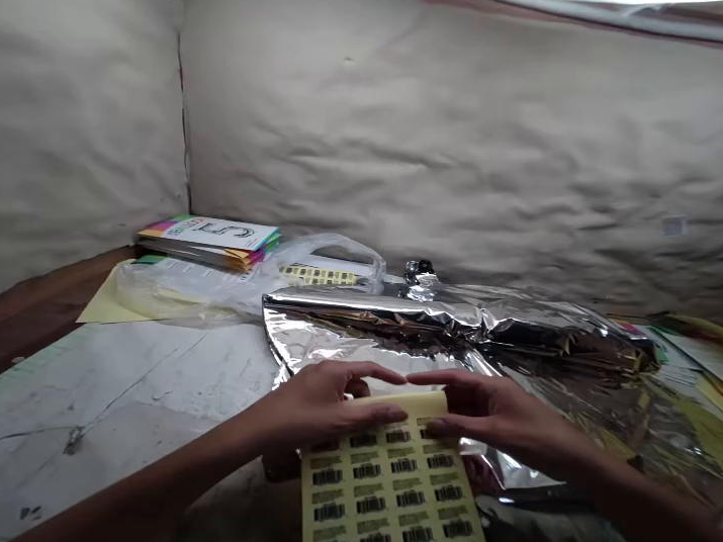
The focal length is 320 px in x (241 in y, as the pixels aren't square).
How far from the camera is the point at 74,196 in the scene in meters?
0.390

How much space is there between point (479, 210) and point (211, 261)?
1.602 feet

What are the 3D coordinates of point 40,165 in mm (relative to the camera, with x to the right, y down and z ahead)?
(-354, -154, 338)

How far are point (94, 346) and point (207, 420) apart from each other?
19.3cm

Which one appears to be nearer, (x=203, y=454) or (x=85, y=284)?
(x=203, y=454)

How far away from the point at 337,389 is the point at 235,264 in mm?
363

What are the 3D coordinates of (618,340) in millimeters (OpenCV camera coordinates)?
(398, 143, 501)

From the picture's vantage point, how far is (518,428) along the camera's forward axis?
0.255 meters

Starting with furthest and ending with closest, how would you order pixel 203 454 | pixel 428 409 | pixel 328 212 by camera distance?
pixel 328 212 → pixel 428 409 → pixel 203 454

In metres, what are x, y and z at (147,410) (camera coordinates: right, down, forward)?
(-0.216, 0.186, 0.315)

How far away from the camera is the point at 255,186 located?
23.45 inches

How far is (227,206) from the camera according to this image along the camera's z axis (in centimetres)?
63.8

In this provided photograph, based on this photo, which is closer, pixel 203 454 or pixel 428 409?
pixel 203 454

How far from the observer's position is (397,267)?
0.671m

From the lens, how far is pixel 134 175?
473mm

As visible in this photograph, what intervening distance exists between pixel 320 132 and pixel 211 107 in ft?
0.621

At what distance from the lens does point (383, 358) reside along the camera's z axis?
454 millimetres

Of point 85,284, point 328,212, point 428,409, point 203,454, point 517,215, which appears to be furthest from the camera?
point 328,212

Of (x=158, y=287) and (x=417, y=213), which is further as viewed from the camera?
(x=417, y=213)

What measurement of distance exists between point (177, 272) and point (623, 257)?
77.9 centimetres

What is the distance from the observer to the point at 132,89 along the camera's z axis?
0.409 metres

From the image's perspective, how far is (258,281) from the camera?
1.624 feet

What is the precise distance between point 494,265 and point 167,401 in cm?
58.6
